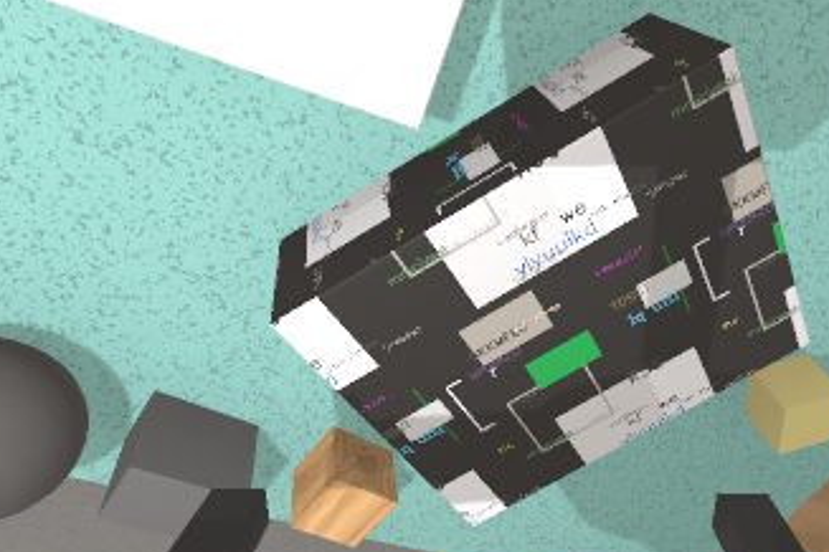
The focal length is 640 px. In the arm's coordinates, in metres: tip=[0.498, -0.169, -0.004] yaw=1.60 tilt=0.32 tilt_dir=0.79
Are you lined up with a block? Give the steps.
Block: at (343, 487)
Going straight down, the gripper lands at: (441, 321)
Error right in the picture ≈ -0.043 m
Error up in the picture ≈ -0.101 m
Picture right, in the arm's axes = (cos(yaw), sin(yaw)) = (cos(1.60), sin(1.60)) = (-0.029, 1.000)
Picture up, in the arm's axes = (-sin(yaw), cos(yaw)) = (-1.000, -0.029)
Move = error right × picture right + error up × picture up = -0.043 × (-0.029, 1.000) + (-0.101) × (-1.000, -0.029) = (0.102, -0.040) m
Goal = tip + move = (0.498, -0.169) + (0.102, -0.040) = (0.600, -0.209) m
Length of the move = √(0.102² + (-0.040)²) = 0.110 m
Lined up (within 0.02 m)? 0.110 ≥ 0.02, so no
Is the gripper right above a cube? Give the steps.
Cube: at (794, 403)
Going straight down, the gripper lands at: (441, 321)
Error right in the picture ≈ 0.185 m
Error up in the picture ≈ -0.094 m
Picture right, in the arm's axes = (cos(yaw), sin(yaw)) = (cos(1.60), sin(1.60)) = (-0.029, 1.000)
Picture up, in the arm's axes = (-sin(yaw), cos(yaw)) = (-1.000, -0.029)
Move = error right × picture right + error up × picture up = 0.185 × (-0.029, 1.000) + (-0.094) × (-1.000, -0.029) = (0.089, 0.188) m
Goal = tip + move = (0.498, -0.169) + (0.089, 0.188) = (0.587, 0.019) m
Length of the move = √(0.089² + 0.188²) = 0.208 m
Lined up (within 0.02 m)? 0.208 ≥ 0.02, so no
